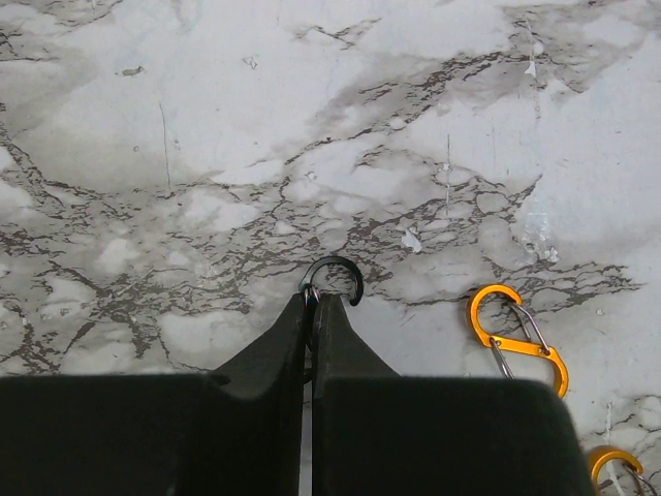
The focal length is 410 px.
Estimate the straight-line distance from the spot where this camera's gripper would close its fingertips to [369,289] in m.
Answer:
0.022

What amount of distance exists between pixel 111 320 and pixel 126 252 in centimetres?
2.6

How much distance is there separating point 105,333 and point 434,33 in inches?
6.80

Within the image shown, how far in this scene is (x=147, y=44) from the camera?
0.516 feet

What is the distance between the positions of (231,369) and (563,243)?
0.138 m

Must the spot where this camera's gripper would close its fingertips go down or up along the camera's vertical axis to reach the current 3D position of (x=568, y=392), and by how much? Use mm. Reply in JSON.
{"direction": "down", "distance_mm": 35}

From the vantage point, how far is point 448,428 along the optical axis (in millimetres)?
31

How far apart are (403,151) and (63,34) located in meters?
0.140

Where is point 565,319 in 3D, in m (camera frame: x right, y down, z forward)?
(0.090, 0.026, 0.156)

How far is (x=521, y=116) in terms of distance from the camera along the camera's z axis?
161 millimetres

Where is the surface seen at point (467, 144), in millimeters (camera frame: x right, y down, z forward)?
(52, -43, 159)

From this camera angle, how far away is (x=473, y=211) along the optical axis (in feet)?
0.517

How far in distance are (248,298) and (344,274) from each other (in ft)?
0.122

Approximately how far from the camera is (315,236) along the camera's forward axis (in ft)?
0.508

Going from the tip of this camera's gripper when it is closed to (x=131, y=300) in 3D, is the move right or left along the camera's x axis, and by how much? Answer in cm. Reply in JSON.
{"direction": "left", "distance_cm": 6.9}

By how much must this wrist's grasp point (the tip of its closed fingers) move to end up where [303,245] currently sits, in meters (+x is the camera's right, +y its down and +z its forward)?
(-0.005, -0.022, 0.005)

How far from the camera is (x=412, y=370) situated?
0.153 meters

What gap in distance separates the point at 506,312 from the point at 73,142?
17.9 centimetres

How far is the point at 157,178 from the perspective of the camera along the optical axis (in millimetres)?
154

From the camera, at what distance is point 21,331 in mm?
149

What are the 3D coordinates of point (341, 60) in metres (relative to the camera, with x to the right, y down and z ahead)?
(0.003, -0.076, 0.160)

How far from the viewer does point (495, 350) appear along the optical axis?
152 mm
